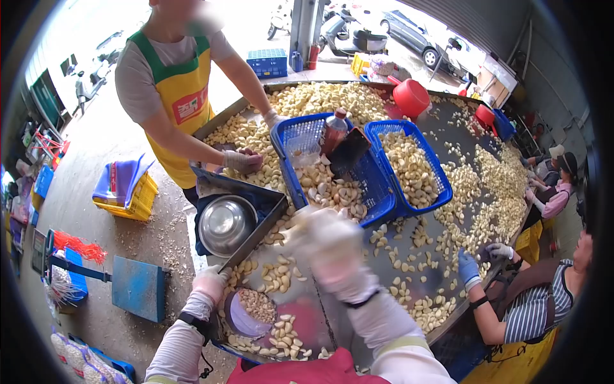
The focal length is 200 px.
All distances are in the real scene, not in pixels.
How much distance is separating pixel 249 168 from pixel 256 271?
0.32 meters

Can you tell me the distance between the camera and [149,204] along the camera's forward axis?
1.28 m

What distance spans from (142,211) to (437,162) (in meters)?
1.84

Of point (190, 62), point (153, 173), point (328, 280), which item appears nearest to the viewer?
point (328, 280)

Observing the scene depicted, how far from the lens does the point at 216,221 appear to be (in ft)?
1.69

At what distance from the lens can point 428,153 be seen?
56.6 cm

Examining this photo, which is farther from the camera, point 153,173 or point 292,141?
point 153,173

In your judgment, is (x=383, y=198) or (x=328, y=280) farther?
(x=383, y=198)

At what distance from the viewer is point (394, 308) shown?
0.28 metres

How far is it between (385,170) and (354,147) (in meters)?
0.53

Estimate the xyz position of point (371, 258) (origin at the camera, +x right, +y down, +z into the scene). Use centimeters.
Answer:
(21.4, 20.5, 53.9)

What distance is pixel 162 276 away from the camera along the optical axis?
1055 millimetres

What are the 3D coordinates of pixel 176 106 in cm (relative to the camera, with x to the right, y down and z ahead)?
(-38.1, -25.6, 47.1)

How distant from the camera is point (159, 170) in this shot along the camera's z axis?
151.4cm

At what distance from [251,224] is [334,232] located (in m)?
0.33

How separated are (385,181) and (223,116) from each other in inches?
26.56

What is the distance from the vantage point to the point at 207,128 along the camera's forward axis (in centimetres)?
70.6

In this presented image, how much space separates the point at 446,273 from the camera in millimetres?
512

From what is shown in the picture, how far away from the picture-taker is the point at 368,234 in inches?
22.97

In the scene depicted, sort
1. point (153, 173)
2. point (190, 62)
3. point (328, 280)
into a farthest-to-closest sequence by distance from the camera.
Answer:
point (153, 173) > point (190, 62) > point (328, 280)

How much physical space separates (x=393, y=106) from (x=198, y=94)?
3.217 feet

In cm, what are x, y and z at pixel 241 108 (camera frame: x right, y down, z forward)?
(-26.7, -37.2, 80.7)

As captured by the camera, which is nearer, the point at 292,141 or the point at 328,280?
the point at 328,280
